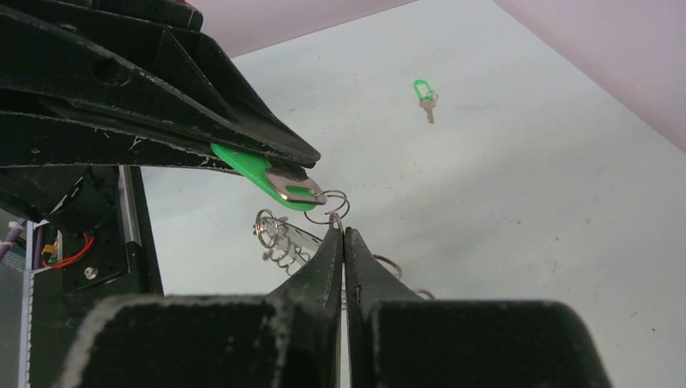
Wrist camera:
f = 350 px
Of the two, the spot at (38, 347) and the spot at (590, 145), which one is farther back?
the spot at (590, 145)
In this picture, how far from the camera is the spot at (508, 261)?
around 16.0 inches
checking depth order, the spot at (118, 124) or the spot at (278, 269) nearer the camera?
the spot at (118, 124)
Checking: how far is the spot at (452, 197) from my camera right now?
around 17.9 inches
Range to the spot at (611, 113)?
around 20.4 inches
